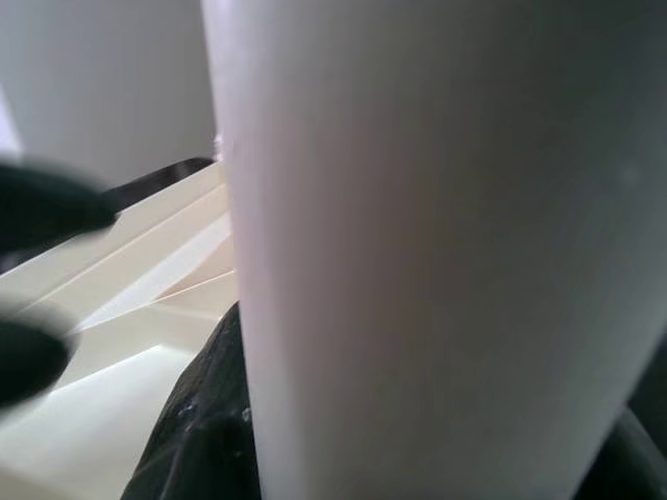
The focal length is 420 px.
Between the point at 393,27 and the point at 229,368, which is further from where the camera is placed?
the point at 229,368

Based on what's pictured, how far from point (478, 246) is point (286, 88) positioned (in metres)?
0.029

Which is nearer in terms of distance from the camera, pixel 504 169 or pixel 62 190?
pixel 504 169

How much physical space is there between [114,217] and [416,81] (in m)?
0.118

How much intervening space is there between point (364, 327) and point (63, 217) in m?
0.110

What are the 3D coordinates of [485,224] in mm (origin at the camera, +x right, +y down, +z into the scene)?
(17, -2, 48)

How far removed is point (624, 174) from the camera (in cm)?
4.7

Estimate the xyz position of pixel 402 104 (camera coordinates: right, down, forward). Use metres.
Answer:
(0.007, -0.014, 0.044)

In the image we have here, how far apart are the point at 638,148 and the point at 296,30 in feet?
0.129

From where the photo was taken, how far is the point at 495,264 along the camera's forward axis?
0.050 metres

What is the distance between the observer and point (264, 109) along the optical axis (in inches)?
1.96

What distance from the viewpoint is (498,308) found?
0.052m

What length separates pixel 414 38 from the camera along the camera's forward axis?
4.2 centimetres

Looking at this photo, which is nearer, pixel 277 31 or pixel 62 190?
pixel 277 31

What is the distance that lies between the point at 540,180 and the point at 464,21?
0.061 feet

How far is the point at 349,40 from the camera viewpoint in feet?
0.141

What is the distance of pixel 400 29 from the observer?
0.136ft

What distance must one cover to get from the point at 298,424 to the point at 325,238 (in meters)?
0.030

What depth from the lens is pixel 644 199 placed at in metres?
0.048

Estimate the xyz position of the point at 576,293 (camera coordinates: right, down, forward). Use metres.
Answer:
(0.030, 0.006, 0.052)

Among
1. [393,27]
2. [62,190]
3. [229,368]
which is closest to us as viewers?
[393,27]

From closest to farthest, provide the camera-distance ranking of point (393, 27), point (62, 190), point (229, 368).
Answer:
point (393, 27) < point (229, 368) < point (62, 190)

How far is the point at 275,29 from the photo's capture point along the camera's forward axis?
0.045m
